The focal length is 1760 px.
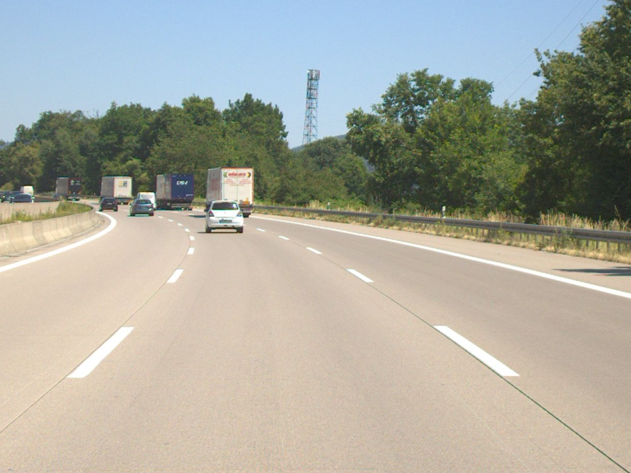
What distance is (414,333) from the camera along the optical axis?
66.1ft

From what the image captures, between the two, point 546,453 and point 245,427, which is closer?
point 546,453

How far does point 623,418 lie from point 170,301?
1487 centimetres

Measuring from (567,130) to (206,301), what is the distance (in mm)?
53051

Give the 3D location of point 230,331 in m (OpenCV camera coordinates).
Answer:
(-0.98, 1.09, 20.40)

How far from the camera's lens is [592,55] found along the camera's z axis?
65444mm

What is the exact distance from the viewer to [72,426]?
1203cm

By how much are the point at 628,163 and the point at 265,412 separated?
51.2 metres

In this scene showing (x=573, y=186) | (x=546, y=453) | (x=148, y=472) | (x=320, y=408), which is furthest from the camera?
(x=573, y=186)

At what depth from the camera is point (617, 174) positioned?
6249 cm

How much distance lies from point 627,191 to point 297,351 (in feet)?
151

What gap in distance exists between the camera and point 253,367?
15998 millimetres

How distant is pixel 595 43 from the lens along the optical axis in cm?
6612

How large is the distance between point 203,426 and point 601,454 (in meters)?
2.85

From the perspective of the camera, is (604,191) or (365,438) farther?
(604,191)

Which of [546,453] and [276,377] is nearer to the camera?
[546,453]

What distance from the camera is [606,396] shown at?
13.8 meters

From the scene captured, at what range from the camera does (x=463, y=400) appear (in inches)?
532

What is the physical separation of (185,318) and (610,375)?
8290 millimetres

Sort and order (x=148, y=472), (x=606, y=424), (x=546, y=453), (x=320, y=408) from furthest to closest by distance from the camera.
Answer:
(x=320, y=408), (x=606, y=424), (x=546, y=453), (x=148, y=472)

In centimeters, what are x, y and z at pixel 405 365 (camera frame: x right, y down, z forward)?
(83, 119, 1634)

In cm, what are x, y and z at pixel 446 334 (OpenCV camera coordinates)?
(148, 110, 1990)

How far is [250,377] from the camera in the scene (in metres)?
15.2
